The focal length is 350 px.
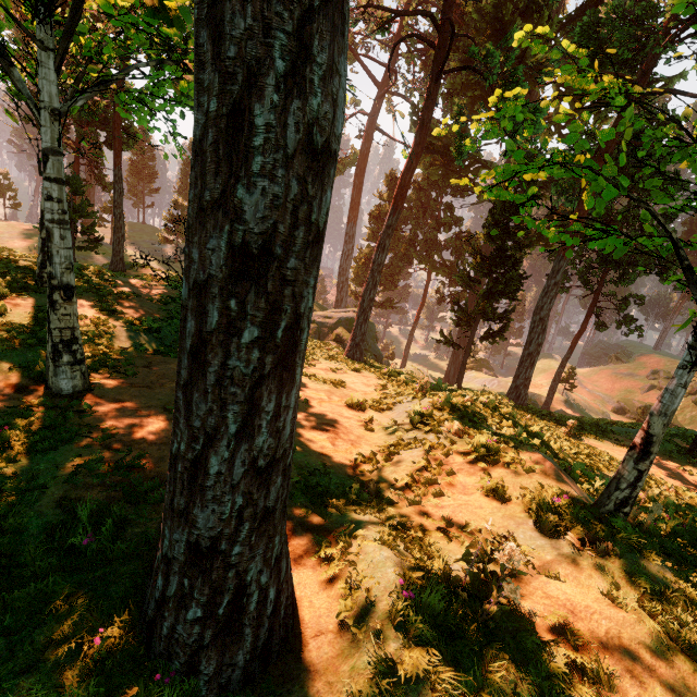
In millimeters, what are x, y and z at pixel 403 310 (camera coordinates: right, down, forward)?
(12053, -8234, 76375)

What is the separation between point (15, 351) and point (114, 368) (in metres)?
1.87

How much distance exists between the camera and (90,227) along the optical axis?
904 inches

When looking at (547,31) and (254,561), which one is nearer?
(254,561)

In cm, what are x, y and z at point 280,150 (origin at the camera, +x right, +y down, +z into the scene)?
(-38, -111, 196)

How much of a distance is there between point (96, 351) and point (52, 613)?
7.50 metres

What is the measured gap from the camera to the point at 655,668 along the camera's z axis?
3150 mm

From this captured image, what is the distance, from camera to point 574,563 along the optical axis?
4.19m

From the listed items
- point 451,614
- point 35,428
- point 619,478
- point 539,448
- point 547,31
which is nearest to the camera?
point 451,614

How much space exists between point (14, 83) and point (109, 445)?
19.5ft

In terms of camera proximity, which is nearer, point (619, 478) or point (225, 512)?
point (225, 512)

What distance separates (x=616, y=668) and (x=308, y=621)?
2744mm

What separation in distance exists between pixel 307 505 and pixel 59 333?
5811mm

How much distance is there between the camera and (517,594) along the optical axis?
9.50 ft

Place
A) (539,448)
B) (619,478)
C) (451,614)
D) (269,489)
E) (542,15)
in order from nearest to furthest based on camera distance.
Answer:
1. (269,489)
2. (451,614)
3. (619,478)
4. (539,448)
5. (542,15)

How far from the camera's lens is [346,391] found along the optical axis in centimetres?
1152

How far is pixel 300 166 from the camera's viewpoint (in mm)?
2035

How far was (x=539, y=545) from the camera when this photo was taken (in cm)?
464

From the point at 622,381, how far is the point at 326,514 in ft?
221

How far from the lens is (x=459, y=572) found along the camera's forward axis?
3945 mm

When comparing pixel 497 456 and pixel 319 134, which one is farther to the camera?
pixel 497 456

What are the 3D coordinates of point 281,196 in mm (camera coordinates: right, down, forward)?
(-392, -889, 2039)

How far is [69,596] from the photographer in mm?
3236
